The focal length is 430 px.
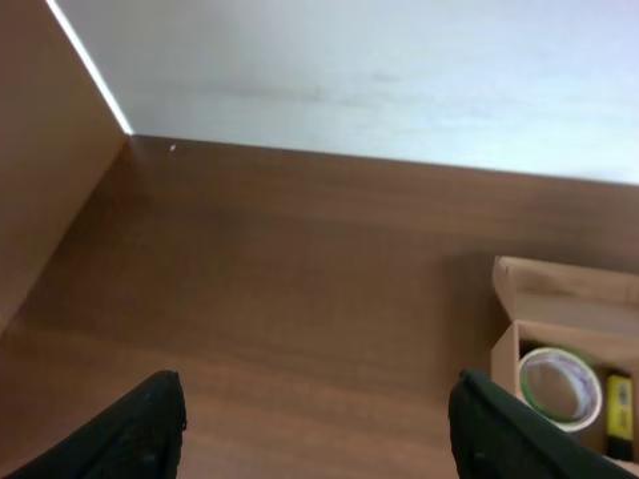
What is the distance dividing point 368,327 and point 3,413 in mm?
511

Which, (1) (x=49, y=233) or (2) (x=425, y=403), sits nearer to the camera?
(2) (x=425, y=403)

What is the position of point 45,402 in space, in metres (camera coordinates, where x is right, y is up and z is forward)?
(-0.373, -0.223, 0.590)

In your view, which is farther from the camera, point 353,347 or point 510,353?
point 353,347

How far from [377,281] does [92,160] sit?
22.59 inches

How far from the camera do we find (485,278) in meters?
0.64

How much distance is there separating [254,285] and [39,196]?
0.38 m

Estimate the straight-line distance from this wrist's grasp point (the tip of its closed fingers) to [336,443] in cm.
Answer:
48.8

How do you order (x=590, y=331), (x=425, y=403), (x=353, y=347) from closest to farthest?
(x=590, y=331) < (x=425, y=403) < (x=353, y=347)

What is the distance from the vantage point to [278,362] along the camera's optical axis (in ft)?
1.95

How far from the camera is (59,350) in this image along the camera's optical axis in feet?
2.08

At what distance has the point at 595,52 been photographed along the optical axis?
0.56 meters

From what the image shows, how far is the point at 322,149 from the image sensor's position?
81.8cm

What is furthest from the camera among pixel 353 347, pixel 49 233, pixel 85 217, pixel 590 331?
pixel 85 217

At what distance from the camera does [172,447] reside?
3.48 inches

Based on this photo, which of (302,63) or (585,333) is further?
(302,63)

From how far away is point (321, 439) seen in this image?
1.756 feet

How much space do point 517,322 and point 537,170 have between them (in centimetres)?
36.1

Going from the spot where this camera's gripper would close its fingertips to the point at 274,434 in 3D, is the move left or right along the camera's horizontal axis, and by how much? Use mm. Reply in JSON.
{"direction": "left", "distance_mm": 57}

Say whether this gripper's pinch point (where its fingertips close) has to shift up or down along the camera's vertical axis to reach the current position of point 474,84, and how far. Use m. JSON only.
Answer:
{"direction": "up", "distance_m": 0.264}

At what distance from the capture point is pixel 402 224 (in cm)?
71.2

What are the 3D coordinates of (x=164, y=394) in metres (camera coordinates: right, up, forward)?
(-0.030, -0.030, 0.084)

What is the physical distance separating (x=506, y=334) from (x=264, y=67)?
1.749 feet

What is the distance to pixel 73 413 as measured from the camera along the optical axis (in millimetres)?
579

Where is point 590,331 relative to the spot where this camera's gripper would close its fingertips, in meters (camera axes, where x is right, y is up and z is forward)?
(0.311, -0.073, 0.393)

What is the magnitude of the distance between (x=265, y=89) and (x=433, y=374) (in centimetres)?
52.1

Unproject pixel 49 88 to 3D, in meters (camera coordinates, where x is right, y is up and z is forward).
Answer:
(-0.433, 0.243, 0.697)
